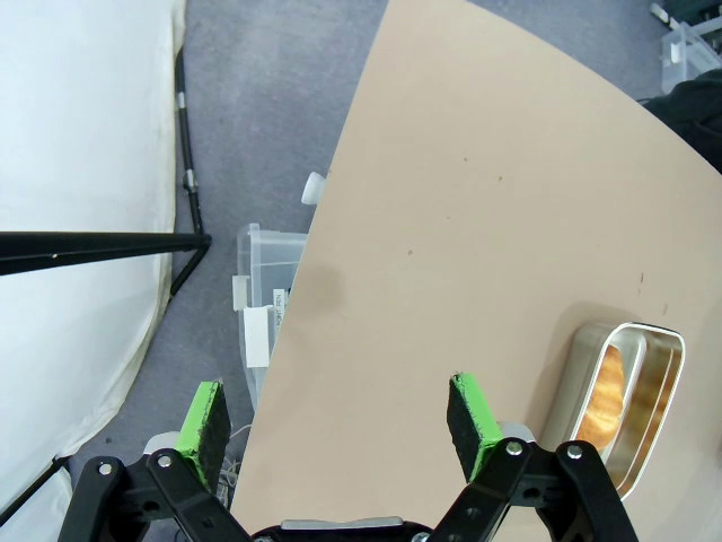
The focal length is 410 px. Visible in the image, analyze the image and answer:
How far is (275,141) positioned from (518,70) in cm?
92.1

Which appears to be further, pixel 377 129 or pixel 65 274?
pixel 65 274

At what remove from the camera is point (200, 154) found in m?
1.086

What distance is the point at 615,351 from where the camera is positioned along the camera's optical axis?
0.322 meters

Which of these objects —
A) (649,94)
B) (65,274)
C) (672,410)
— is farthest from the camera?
(649,94)

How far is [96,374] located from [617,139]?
1.257 metres

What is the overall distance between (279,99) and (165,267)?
0.584m

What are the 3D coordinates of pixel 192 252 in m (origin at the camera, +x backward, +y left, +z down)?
(-1.119, 0.489, -0.070)

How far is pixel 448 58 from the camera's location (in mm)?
289

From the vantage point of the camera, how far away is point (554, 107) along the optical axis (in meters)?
0.307

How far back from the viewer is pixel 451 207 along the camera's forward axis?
304 millimetres

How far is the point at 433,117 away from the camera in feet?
0.963

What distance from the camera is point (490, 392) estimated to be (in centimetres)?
32.7

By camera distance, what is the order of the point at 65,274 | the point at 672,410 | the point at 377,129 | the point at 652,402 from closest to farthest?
the point at 377,129
the point at 652,402
the point at 672,410
the point at 65,274

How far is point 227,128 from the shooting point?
1.087 m

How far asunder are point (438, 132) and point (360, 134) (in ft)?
0.197

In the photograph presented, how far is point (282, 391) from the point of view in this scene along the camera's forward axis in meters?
0.301

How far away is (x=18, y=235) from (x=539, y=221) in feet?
1.507

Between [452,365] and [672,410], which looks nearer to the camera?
[452,365]

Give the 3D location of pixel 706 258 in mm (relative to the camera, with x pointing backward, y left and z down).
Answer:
(-357, -405, -22)

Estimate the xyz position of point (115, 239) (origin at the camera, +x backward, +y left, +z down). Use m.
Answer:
(-0.505, 0.346, -0.052)

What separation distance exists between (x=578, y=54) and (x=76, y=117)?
1589mm
